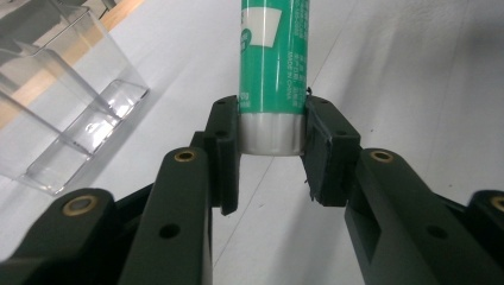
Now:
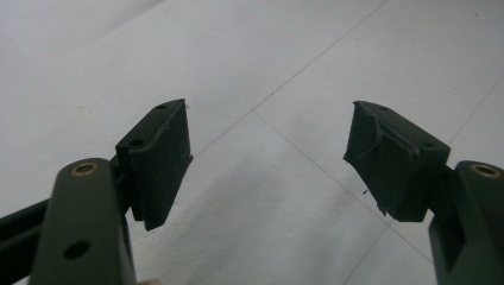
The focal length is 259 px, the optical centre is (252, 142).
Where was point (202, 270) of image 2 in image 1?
out of view
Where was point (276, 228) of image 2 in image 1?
out of view
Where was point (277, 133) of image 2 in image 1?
out of view
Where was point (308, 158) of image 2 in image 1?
out of view
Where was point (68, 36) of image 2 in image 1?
out of view
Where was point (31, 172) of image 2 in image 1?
out of view
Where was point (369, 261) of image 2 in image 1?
out of view
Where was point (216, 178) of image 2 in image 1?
out of view
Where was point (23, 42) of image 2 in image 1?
out of view
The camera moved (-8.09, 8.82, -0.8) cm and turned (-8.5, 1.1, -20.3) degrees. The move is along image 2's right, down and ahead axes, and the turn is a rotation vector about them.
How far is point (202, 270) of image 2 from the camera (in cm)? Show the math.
In image 1: out of view, so can't triangulate
Depth ~ 11.4 cm
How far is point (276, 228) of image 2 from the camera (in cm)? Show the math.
In image 1: out of view, so can't triangulate
Depth ~ 12.2 cm
